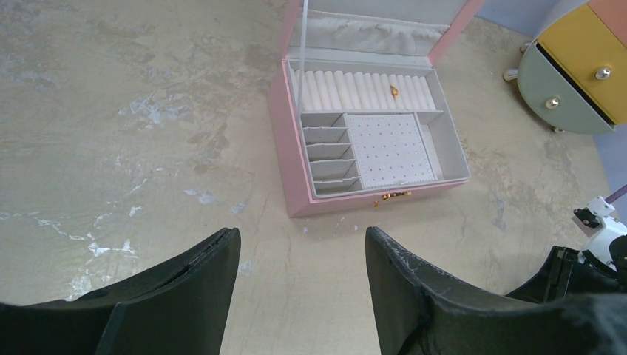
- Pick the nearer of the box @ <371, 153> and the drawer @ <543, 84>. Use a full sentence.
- Of the drawer @ <543, 84> and the box @ <371, 153>, the one nearer the lens is the box.
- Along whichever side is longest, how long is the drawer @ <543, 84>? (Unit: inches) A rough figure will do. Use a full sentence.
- Judging from the image, the drawer @ <543, 84> is about 7 inches long.
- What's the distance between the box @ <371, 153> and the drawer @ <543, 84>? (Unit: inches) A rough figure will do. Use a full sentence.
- In the real scene, the box @ <371, 153> and the drawer @ <543, 84> are separated by 17 inches, point to point.
